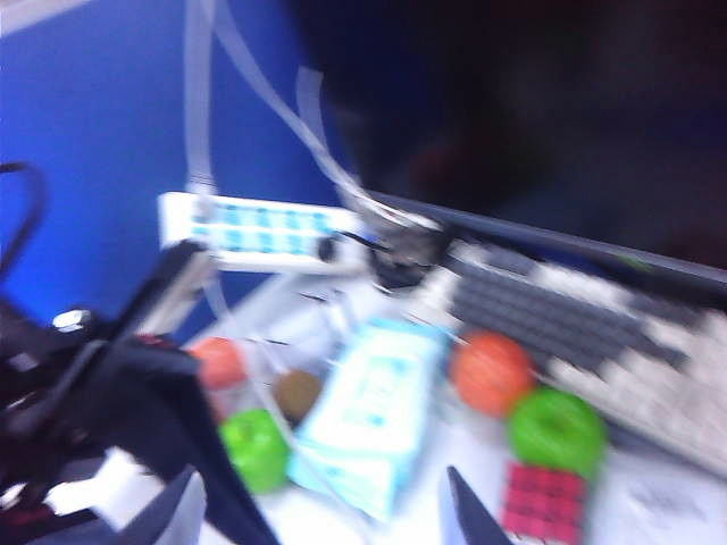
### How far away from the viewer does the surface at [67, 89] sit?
572 mm

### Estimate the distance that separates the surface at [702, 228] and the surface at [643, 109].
91 mm

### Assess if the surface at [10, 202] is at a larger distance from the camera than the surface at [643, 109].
yes

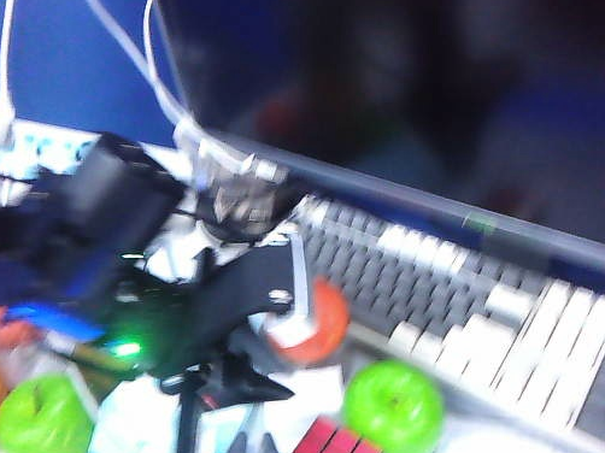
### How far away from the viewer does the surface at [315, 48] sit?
404 mm

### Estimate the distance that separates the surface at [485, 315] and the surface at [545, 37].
273 mm

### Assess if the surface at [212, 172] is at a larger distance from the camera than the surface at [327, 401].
yes

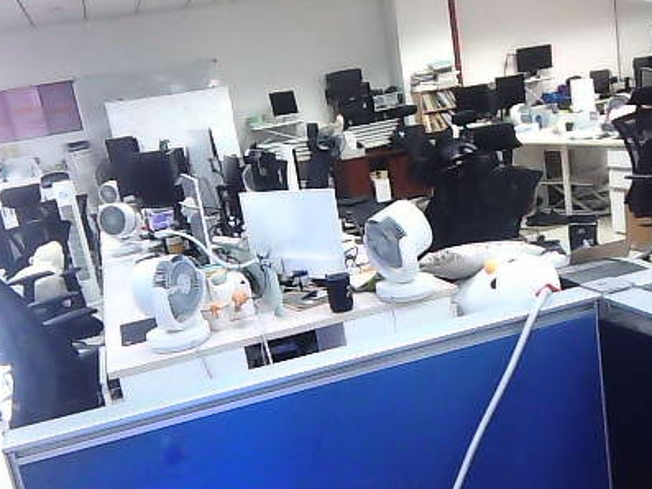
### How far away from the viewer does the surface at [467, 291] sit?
2376 mm

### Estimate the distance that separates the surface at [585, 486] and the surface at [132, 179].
3307 mm

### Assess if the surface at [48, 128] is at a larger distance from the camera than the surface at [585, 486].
yes

